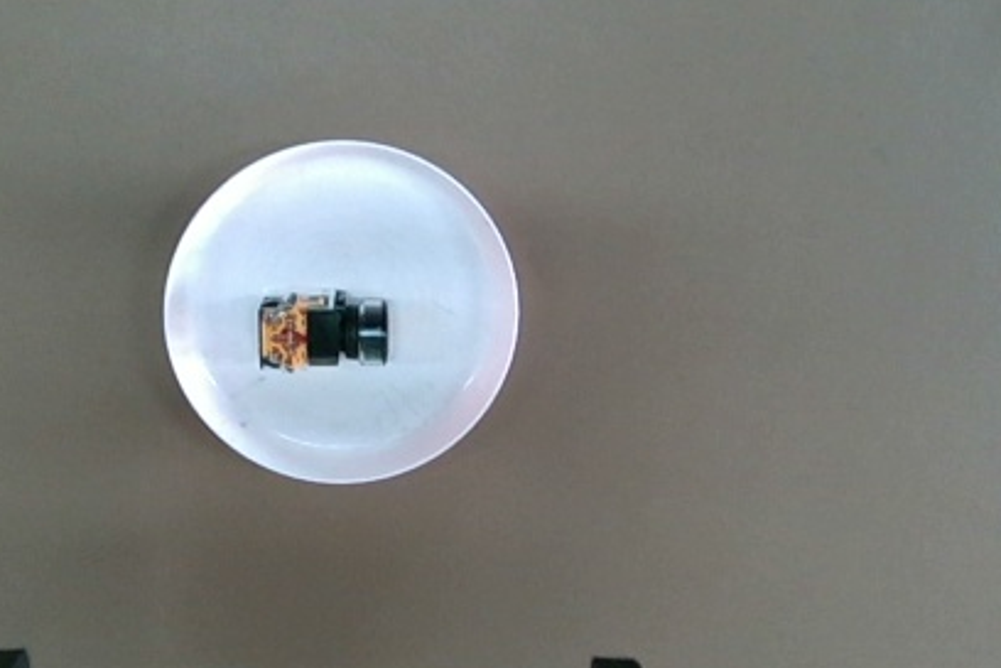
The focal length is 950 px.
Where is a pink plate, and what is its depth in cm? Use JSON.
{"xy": [401, 433], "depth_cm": 52.3}
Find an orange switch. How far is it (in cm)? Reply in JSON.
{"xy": [325, 332], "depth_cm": 47.9}
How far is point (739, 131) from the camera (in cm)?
49.4
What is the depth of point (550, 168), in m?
0.494
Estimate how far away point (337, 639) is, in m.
0.562
